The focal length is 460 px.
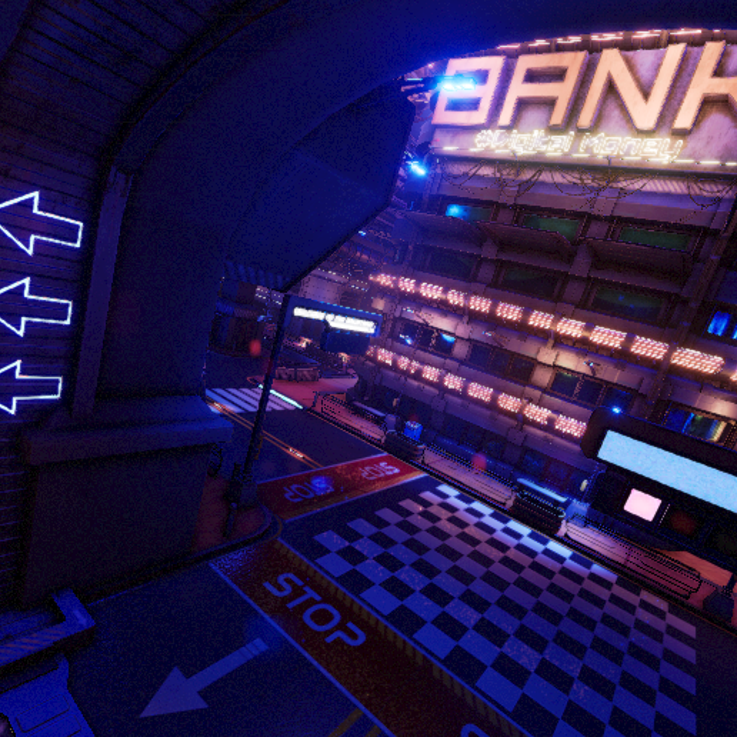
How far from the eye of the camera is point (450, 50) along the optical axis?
7366 mm

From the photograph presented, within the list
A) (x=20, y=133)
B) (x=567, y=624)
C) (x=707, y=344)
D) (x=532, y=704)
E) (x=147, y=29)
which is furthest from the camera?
(x=707, y=344)

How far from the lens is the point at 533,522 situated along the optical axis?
831 inches

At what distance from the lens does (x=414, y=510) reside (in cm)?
1920

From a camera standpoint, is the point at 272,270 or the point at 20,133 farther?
the point at 272,270

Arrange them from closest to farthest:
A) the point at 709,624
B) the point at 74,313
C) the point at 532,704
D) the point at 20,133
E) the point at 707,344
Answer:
the point at 20,133 < the point at 74,313 < the point at 532,704 < the point at 709,624 < the point at 707,344

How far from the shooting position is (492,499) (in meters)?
22.5

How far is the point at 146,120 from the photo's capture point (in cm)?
729

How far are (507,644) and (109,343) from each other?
41.8 ft

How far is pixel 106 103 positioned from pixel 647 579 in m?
23.2

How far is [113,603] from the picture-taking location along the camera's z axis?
32.4 feet

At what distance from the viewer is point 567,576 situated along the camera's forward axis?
17422 mm

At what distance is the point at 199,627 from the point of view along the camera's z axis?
390 inches

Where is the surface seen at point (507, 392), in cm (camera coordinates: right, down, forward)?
(780, 142, 2609)

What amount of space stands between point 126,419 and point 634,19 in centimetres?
1046

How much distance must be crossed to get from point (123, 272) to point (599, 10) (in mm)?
8470

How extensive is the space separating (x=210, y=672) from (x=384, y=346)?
76.4 ft

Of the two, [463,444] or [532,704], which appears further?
[463,444]

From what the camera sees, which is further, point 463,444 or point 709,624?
point 463,444

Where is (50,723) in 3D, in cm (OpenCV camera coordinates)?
(-529, 591, 703)

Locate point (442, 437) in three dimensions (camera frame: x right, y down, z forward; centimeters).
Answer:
(452, 439, 2843)

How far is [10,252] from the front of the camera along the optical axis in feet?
24.0

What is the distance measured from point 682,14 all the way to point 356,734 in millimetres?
12168
